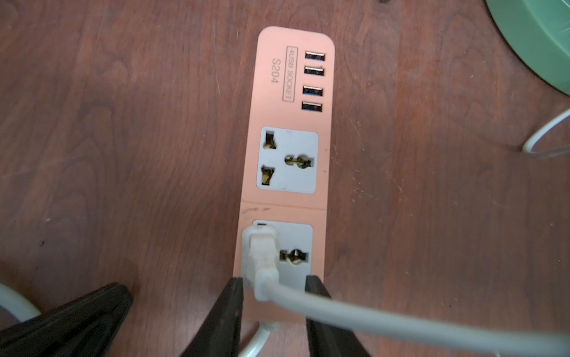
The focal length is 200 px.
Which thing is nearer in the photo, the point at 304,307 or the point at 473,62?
the point at 304,307

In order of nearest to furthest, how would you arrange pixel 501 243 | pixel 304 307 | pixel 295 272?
pixel 304 307 < pixel 295 272 < pixel 501 243

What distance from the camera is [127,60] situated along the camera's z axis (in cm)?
15.4

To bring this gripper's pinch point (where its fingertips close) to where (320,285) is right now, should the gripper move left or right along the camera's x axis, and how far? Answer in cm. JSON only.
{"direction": "right", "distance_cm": 1.8}

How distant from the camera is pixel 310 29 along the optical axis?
171mm

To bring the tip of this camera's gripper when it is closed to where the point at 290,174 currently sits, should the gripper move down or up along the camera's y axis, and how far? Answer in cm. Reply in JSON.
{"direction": "up", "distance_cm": 5.2}

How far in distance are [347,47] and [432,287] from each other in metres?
0.188

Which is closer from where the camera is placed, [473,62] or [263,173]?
[263,173]

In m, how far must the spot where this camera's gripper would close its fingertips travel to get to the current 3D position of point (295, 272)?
0.021

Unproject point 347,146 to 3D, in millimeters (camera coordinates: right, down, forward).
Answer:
(55, -22, 158)

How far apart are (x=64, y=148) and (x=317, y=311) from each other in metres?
0.188

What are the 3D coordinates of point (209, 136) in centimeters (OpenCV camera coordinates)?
(-5.1, -2.7, 15.0)

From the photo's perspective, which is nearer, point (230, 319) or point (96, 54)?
point (230, 319)

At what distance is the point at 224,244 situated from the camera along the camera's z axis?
0.139 metres

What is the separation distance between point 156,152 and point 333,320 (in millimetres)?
146

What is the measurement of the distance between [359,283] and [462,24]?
22.6 centimetres

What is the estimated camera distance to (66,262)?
12.9cm

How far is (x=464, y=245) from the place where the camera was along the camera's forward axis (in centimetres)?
15.2

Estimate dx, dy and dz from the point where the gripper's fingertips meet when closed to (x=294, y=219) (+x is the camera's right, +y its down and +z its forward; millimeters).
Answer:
(10, -26, 29)

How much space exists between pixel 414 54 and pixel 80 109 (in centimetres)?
26.8

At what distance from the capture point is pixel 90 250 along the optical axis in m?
0.132

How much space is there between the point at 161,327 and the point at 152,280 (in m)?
0.028

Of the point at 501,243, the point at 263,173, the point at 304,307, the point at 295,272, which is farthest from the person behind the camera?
the point at 501,243

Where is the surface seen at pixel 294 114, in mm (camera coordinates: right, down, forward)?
(12, -41, 143)

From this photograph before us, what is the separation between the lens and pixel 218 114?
153 millimetres

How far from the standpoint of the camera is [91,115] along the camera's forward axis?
14.5 centimetres

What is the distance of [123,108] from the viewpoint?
0.148 meters
